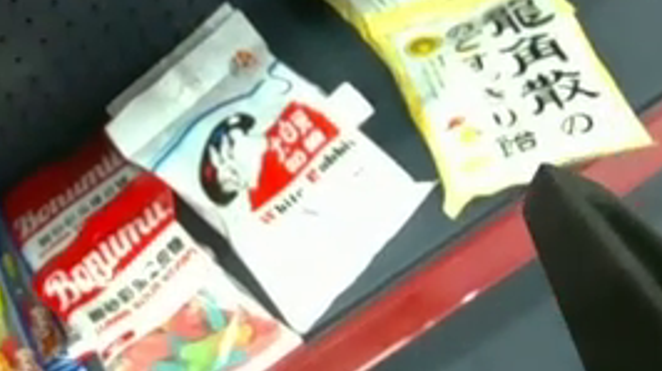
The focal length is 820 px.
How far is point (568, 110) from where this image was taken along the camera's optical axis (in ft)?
1.938

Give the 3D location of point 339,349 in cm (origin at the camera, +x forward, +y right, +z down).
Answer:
(56.6, 0.4, 11.3)

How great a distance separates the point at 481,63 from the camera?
625mm

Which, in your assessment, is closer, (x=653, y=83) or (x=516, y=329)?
(x=653, y=83)

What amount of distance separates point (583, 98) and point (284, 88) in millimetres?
200

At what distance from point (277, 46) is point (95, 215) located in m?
0.215

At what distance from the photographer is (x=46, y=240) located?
0.623 metres

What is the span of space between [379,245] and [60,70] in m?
0.297

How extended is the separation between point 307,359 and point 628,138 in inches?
9.79

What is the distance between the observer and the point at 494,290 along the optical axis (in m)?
0.972

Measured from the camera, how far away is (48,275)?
1.885 feet

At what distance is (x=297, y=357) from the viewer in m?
0.555

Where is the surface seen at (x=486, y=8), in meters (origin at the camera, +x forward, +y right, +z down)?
(0.656, 0.111, -0.130)

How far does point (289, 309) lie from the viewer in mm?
563

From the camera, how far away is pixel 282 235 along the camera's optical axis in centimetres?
57.4

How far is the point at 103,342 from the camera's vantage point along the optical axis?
54.8 centimetres

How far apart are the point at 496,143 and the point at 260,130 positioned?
0.161 m

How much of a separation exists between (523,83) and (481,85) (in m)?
0.027

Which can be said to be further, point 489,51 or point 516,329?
point 516,329

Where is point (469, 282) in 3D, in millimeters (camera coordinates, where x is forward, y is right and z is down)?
(590, 91, 68)
